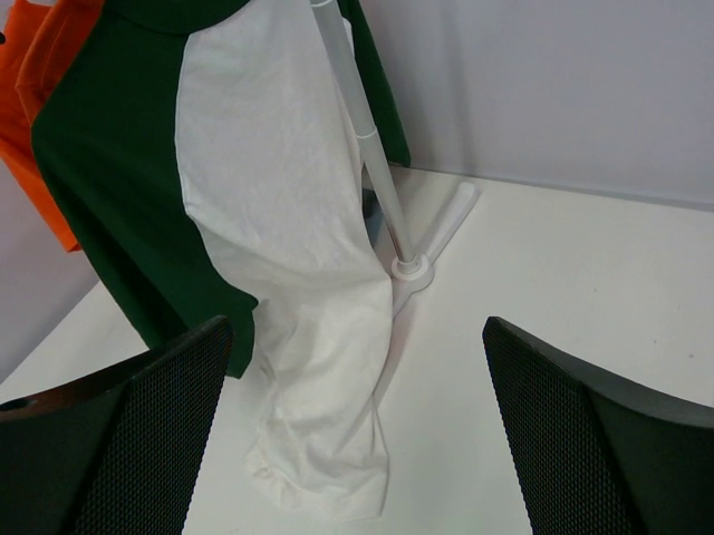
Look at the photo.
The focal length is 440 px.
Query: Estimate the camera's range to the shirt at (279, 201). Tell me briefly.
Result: 18.3 inches from the camera.
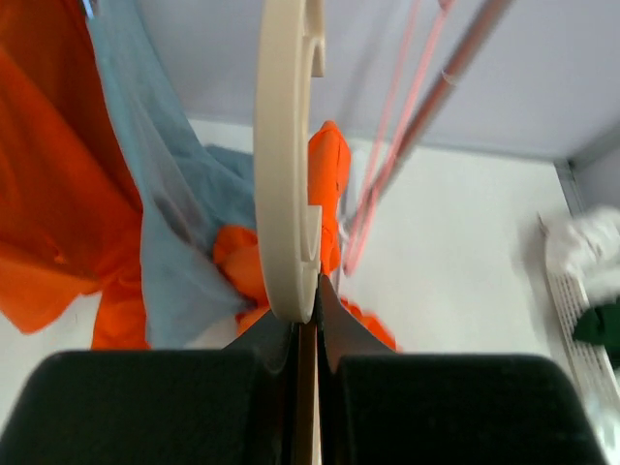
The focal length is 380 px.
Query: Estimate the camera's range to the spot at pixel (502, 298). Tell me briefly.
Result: 28.2 inches from the camera.
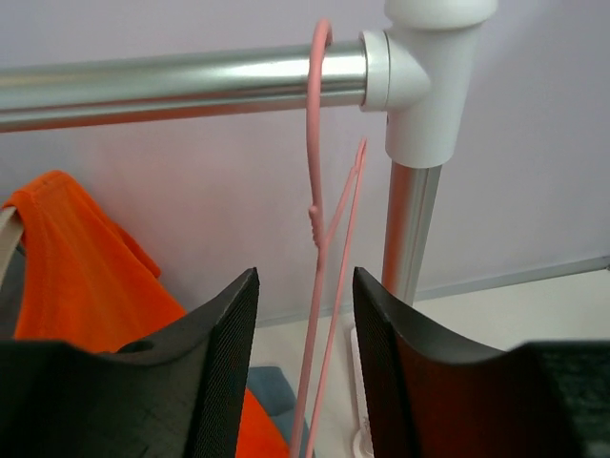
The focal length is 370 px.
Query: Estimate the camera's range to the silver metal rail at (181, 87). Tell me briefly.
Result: 4.6 inches from the camera.
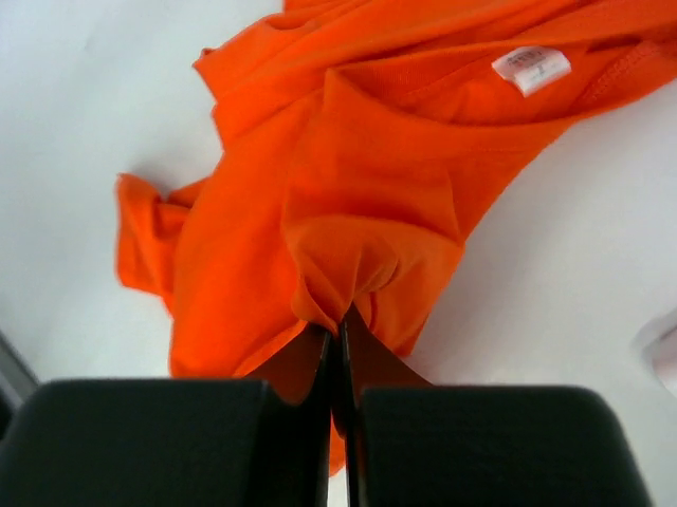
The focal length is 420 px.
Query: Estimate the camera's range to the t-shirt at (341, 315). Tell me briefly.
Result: 4.9 inches from the camera.
